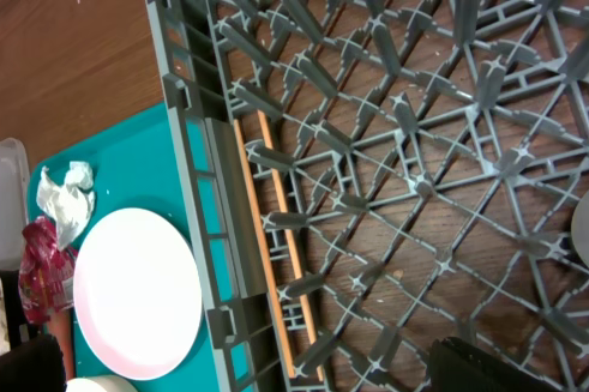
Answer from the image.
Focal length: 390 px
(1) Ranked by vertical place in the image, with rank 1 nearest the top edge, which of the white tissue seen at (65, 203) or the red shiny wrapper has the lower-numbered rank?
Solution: The white tissue
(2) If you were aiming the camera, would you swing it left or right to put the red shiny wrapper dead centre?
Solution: Left
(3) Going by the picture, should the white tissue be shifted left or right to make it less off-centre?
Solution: Right
